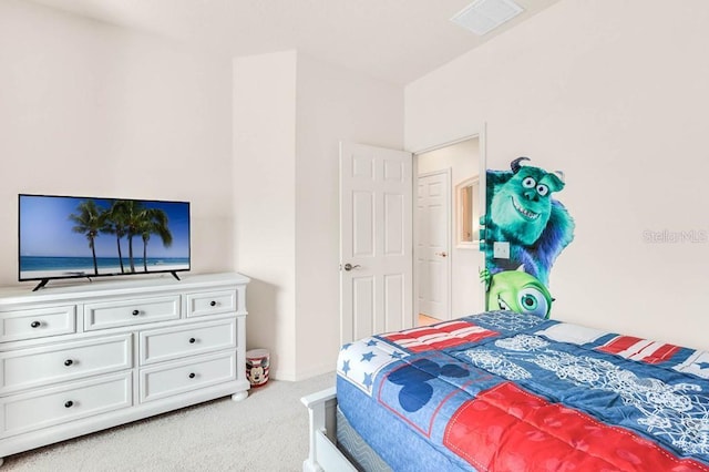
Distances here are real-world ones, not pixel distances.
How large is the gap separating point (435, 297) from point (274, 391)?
2.64m

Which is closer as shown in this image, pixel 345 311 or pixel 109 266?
pixel 109 266

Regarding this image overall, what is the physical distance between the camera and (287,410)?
2268 millimetres

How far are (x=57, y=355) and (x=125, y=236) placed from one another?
0.79 metres

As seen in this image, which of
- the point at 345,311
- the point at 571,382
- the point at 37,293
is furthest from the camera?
the point at 345,311

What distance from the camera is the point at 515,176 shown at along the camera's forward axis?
96.5 inches

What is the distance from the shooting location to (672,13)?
5.69ft

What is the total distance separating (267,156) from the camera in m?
2.83

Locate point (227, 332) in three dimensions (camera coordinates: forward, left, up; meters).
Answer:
(2.38, 0.91, -0.70)

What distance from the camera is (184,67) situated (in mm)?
2707

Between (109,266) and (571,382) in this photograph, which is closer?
(571,382)

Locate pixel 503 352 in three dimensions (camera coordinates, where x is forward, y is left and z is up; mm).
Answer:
(1396, -630, -494)

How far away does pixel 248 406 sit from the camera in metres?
2.33

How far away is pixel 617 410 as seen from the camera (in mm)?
952

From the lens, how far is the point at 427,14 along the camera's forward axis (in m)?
2.30

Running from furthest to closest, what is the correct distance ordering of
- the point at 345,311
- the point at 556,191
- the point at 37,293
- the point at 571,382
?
the point at 345,311, the point at 556,191, the point at 37,293, the point at 571,382

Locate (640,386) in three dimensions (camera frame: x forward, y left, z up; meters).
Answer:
(1.11, -0.96, -0.50)

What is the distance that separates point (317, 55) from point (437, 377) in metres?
2.72

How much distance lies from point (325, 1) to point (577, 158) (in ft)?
6.31

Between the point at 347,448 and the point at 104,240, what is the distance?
2.03m

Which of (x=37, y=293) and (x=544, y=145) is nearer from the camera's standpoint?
(x=37, y=293)

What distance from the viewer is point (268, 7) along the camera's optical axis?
2.22 m

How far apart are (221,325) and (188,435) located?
68cm
